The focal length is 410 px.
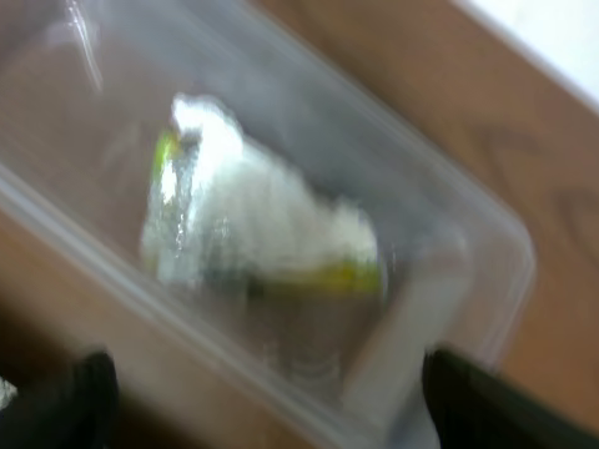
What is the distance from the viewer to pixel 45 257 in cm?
22.8

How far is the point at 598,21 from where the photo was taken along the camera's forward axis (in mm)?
324

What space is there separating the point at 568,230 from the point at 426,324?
152 millimetres

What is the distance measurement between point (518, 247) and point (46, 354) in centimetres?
33.3

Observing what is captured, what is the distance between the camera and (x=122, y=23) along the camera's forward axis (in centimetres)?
26.6

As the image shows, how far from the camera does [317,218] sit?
0.779 ft

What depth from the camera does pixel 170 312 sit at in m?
0.242

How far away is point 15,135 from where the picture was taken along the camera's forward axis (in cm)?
23.6

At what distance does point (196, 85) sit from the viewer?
0.276 meters

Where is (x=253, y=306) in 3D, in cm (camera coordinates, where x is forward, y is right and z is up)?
(25.7, -2.9, -5.2)

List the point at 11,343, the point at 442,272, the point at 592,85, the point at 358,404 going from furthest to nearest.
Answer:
the point at 592,85
the point at 442,272
the point at 358,404
the point at 11,343

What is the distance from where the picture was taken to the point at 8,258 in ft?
0.730

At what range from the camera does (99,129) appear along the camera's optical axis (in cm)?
25.1

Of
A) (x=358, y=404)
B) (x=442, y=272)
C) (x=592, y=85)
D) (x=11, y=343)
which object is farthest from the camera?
(x=592, y=85)

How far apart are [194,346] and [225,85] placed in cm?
17.7

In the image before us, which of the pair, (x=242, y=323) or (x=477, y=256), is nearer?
(x=242, y=323)

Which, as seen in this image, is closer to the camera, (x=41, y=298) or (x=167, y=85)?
(x=41, y=298)

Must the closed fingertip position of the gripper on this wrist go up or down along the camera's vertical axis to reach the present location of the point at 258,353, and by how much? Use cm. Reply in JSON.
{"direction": "down", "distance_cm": 4.7}

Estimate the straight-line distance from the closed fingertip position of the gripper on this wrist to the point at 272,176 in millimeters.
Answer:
158

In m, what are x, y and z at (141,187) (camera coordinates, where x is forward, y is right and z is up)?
(0.251, -0.101, 0.024)

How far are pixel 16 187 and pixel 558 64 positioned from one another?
1.418 feet

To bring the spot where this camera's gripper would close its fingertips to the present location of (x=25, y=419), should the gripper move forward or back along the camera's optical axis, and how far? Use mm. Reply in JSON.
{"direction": "back", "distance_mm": 37}

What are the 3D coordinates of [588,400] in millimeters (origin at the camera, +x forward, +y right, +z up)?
(311, 210, -129)

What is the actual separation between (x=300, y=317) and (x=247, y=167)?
10.2cm

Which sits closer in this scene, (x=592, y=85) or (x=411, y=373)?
(x=411, y=373)

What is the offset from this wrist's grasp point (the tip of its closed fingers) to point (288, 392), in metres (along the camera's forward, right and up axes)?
(0.157, 0.002, -0.071)
